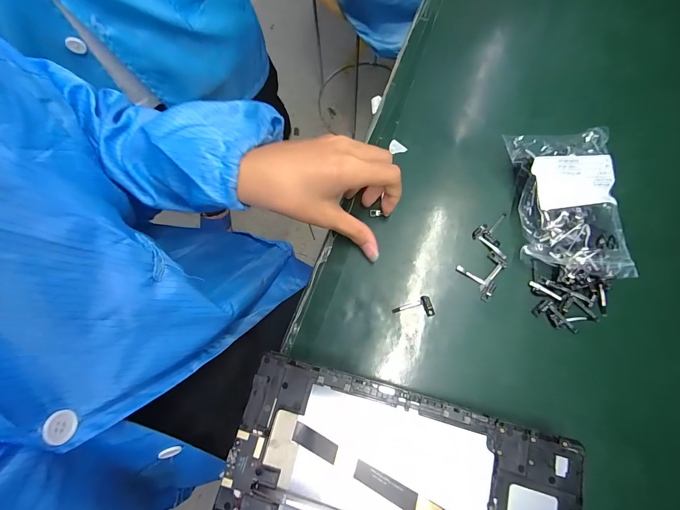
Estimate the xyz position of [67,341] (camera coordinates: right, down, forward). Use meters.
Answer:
(-0.168, 0.054, 0.195)

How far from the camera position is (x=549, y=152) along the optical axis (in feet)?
0.90

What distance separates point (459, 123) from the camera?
350 mm

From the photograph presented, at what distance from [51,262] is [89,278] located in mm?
21

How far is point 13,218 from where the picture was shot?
153 millimetres

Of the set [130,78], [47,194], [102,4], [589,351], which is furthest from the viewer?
[130,78]

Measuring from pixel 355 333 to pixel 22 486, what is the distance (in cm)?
23.0

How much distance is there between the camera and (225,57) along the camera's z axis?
1.637 ft

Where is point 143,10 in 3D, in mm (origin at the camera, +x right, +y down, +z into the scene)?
(-240, -298, 385)

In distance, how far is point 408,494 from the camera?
0.718 feet

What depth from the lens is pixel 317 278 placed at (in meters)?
0.29

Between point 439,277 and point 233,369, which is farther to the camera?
point 233,369

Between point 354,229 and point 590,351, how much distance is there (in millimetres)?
224

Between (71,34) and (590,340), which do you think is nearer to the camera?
(590,340)

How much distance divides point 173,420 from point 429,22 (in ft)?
1.66

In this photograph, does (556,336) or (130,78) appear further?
(130,78)

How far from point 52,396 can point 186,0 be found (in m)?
0.48

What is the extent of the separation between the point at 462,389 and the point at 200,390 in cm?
25.8

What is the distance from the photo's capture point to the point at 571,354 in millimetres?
265

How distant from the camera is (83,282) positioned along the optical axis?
18.8 cm

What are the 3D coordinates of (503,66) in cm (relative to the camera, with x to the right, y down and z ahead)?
(18.9, -21.8, 36.6)

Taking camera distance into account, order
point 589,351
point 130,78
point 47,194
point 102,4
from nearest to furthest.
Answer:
point 47,194, point 589,351, point 102,4, point 130,78

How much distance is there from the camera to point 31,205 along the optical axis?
15.5 cm
